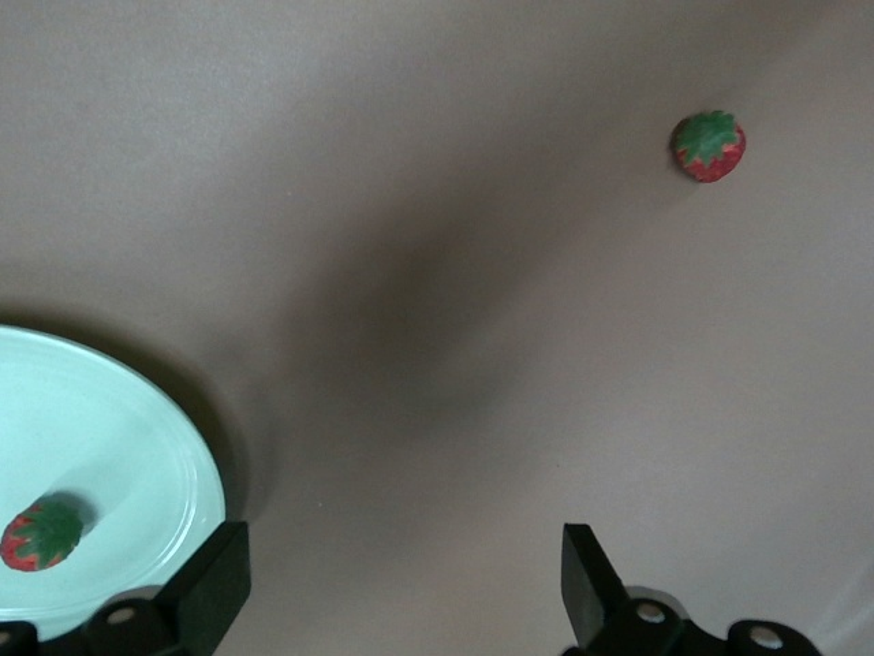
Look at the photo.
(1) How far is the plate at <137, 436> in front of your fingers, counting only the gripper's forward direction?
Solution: About 9.6 centimetres, forward only.
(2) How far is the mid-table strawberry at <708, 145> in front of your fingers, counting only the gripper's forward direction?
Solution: About 11.3 centimetres, forward only.
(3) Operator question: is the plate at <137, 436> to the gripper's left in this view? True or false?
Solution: True.
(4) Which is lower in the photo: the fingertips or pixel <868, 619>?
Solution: In the photo, pixel <868, 619> appears lower than the fingertips.
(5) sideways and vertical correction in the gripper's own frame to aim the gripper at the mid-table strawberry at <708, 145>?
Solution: You'd move 14.4 centimetres right and 14.7 centimetres up.
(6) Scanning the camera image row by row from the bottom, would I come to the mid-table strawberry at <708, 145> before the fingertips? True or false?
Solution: False.
